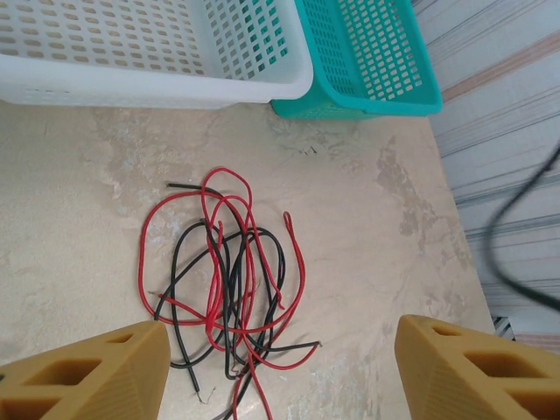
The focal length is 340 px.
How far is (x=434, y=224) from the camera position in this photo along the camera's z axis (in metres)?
0.597

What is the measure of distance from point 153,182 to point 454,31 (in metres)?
0.698

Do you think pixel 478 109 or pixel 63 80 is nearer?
pixel 63 80

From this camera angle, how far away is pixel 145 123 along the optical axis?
309 mm

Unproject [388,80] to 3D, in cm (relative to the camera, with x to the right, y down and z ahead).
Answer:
(17.0, -19.2, 51.3)

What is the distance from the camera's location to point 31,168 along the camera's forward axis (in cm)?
24.6

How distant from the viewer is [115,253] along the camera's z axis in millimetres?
268

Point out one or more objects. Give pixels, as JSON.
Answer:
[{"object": "dark blurred strand", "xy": [492, 248]}]

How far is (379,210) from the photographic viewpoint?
50.2 centimetres

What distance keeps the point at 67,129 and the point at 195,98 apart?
117 millimetres

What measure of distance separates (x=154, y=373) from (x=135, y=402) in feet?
0.034

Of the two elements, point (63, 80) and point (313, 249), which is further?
point (313, 249)

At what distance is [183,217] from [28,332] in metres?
0.139

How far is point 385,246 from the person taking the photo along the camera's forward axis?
0.491 metres

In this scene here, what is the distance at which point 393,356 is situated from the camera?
0.443m

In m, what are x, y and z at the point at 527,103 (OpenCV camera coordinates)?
(0.460, -0.191, 0.618)

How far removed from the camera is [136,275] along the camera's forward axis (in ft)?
0.897

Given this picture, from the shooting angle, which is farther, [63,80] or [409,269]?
[409,269]
